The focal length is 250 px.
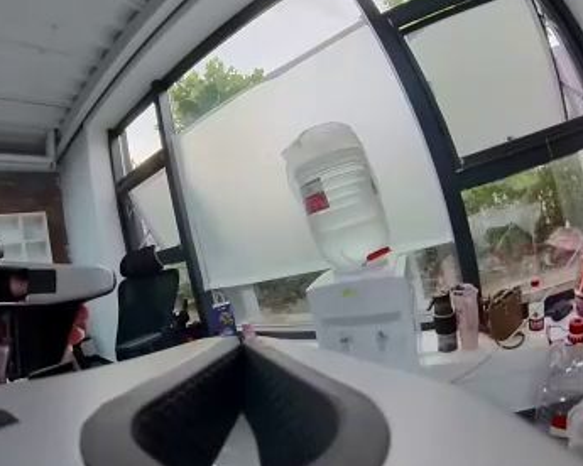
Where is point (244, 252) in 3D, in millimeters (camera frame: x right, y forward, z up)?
(-312, 1689, -133)

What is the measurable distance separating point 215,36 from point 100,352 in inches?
140.04

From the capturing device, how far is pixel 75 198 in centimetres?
218.6

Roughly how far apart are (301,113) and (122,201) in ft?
6.499

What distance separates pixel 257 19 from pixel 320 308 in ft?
5.857

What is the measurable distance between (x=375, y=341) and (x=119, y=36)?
253.1 centimetres

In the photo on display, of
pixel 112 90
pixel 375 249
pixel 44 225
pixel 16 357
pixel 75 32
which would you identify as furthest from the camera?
pixel 44 225

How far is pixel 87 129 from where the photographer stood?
192.7 centimetres

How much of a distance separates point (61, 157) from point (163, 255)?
2150 millimetres

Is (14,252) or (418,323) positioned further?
(14,252)

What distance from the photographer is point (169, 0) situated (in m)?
1.142

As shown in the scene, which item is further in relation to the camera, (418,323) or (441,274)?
(441,274)

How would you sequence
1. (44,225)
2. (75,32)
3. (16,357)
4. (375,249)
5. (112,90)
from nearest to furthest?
(16,357) → (375,249) → (75,32) → (112,90) → (44,225)

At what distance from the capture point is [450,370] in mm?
887

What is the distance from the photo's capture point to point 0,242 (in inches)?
63.03

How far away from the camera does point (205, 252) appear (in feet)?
6.066

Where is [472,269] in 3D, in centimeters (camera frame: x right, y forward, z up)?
(78.3, 103.6, -16.5)

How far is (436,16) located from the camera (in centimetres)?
96.5

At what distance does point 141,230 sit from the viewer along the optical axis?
2.220m

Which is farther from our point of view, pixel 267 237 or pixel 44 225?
pixel 44 225

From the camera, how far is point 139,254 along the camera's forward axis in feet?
4.720

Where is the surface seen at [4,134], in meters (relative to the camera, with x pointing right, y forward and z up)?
(-3.168, 1.618, 1.068)

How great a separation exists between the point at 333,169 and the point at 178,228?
1437 millimetres
